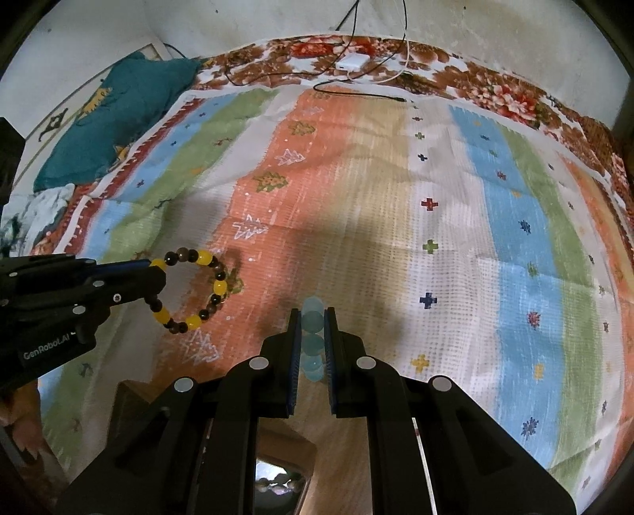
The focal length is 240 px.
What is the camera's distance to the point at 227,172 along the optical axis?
0.314 m

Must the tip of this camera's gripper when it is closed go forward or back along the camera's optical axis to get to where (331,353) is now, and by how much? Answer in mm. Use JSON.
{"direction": "back", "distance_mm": 44}

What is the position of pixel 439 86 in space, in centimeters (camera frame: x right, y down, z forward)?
(31.6, -44.4, 44.7)

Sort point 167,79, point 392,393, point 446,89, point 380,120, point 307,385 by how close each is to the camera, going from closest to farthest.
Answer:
point 392,393 < point 307,385 < point 380,120 < point 446,89 < point 167,79

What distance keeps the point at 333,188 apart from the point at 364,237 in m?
0.078

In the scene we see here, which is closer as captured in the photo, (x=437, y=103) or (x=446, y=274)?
(x=446, y=274)

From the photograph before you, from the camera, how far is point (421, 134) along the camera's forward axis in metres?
0.340

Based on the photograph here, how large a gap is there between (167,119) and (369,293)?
2.137 ft

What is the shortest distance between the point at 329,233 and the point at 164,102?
66.4 cm

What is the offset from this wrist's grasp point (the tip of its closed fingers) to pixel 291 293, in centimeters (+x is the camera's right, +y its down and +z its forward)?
(-2.3, -0.6, 8.8)

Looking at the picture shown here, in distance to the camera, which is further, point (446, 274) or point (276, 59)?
point (276, 59)

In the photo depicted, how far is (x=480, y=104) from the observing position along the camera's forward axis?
1.363ft

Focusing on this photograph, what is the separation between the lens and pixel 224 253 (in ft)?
0.805

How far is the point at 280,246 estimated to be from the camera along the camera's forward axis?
24.4cm

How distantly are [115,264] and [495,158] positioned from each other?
50.4 centimetres

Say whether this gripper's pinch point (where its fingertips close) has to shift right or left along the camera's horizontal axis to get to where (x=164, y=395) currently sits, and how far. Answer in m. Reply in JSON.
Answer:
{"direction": "left", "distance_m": 0.049}

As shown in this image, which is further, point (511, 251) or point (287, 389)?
point (511, 251)

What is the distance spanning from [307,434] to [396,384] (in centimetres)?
13.4

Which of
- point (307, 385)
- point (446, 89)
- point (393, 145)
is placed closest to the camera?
point (307, 385)

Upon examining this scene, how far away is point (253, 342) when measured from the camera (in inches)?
7.72

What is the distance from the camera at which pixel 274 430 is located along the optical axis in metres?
0.158

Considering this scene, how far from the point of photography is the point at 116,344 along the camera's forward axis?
7.41 inches

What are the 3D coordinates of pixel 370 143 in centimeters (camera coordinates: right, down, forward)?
(8.2, -17.3, 32.9)

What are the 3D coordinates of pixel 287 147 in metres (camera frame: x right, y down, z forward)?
(-0.043, -0.167, 0.334)

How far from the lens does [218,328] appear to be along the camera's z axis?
0.670ft

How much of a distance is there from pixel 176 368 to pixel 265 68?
0.762 metres

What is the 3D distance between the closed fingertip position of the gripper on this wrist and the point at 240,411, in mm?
76
